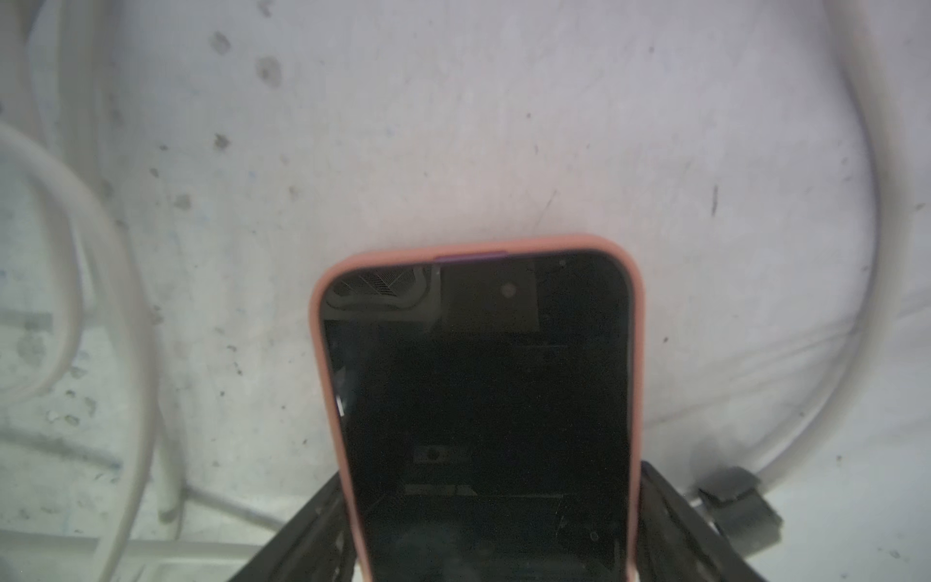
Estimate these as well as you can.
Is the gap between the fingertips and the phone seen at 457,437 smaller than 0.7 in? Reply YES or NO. NO
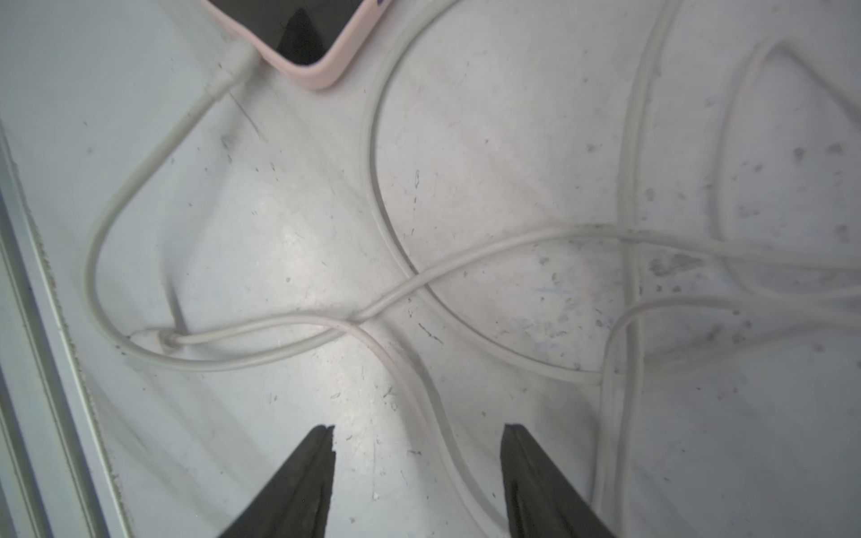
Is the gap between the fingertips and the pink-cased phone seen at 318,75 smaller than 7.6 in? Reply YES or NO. YES
